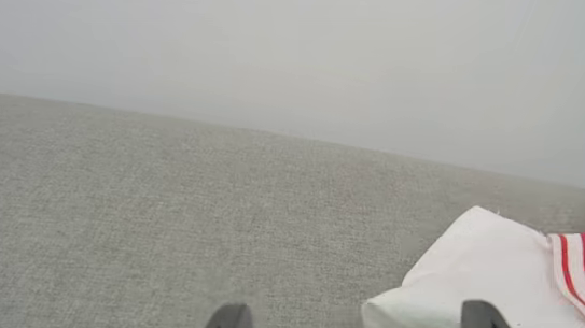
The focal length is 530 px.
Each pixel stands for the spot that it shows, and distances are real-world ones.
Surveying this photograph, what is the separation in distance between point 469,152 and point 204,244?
0.402m

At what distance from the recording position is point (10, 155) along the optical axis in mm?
335

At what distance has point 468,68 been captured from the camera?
0.543m

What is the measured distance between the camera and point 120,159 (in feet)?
1.119

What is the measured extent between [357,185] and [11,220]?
18.6cm

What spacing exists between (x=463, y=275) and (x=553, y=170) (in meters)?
0.421

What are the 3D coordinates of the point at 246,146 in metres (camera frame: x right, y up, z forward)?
(-0.030, 0.011, 0.367)

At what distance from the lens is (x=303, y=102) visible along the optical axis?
0.568 m

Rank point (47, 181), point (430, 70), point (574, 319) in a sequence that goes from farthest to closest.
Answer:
point (430, 70) > point (47, 181) > point (574, 319)

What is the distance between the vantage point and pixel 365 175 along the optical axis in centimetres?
34.3

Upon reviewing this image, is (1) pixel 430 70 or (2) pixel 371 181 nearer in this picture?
(2) pixel 371 181

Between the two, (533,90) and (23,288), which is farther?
(533,90)

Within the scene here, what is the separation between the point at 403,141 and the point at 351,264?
0.343 metres

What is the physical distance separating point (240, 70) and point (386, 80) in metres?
0.147

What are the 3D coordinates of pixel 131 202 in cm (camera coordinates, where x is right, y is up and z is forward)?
(-8.5, -2.2, 29.9)

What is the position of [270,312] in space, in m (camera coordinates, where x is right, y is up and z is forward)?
(-0.010, -0.066, 0.233)

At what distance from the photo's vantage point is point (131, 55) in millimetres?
555

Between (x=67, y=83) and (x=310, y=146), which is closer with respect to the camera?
(x=310, y=146)

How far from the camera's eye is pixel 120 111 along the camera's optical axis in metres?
0.405

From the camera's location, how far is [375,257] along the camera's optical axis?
0.268m

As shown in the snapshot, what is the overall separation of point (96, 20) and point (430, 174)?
0.360m

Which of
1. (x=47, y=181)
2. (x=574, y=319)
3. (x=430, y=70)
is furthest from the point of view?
(x=430, y=70)

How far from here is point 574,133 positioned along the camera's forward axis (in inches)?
22.54
